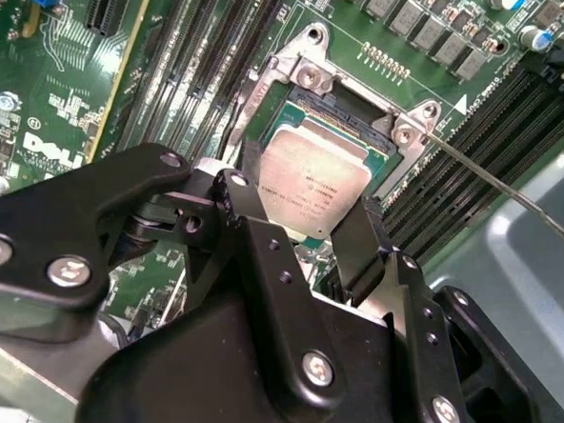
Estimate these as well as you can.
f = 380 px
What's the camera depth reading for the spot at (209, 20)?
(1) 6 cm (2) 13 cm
2
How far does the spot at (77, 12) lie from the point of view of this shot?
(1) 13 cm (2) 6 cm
1
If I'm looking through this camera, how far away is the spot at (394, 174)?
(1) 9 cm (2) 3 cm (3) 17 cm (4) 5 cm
3
